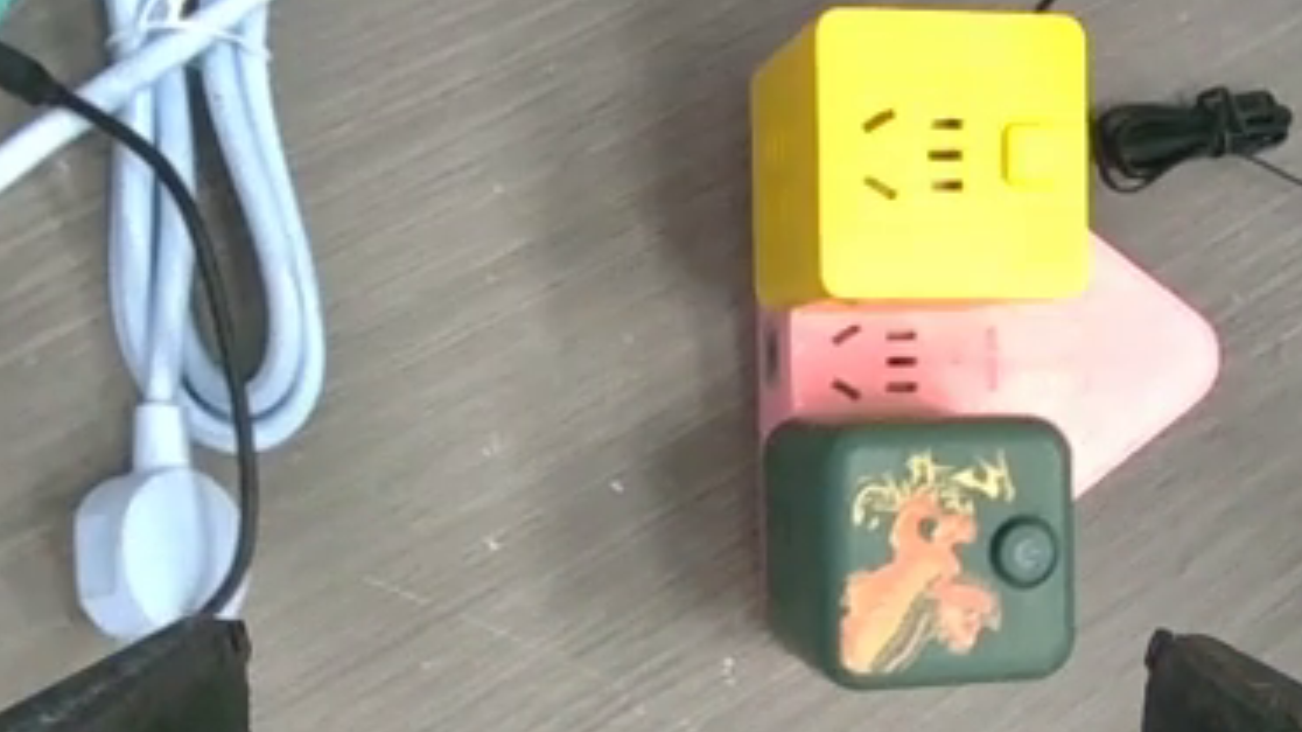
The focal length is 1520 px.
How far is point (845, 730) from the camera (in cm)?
41.1
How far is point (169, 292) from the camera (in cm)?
31.8
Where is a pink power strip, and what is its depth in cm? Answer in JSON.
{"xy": [1093, 362], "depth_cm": 38.4}
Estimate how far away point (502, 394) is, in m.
0.369
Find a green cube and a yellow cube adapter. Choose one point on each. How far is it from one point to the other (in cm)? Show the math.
Green cube: at (918, 502), depth ≈ 31.4 cm
Yellow cube adapter: at (918, 106), depth ≈ 30.9 cm
Gap across the image ≈ 8.1 cm
Depth gap = 31.4 - 30.9 = 0.5 cm
Total distance = √(gap across the image² + depth gap²) = √(8.1² + 0.5²) = 8.1 cm
